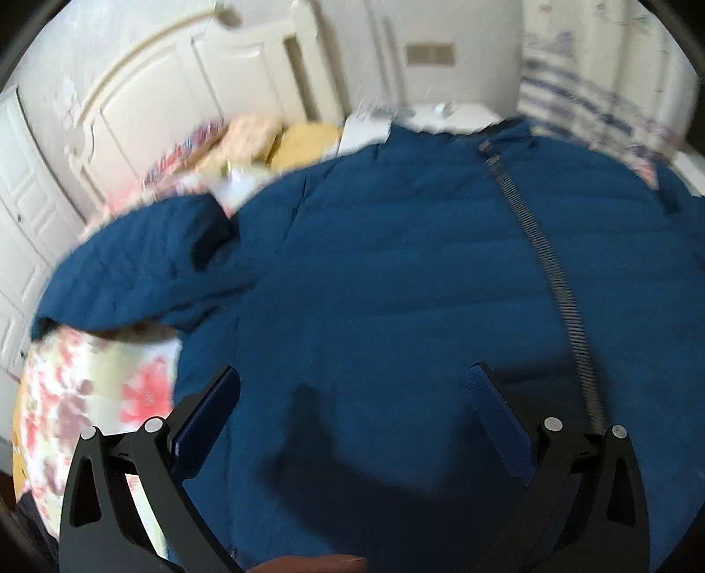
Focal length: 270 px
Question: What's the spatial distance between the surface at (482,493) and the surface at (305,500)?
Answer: ~84mm

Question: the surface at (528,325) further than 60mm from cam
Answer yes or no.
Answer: yes

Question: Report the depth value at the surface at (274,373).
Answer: ~149mm

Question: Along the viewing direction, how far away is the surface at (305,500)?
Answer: ~103mm

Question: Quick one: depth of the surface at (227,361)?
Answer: ~158mm

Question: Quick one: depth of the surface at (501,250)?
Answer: ~165mm

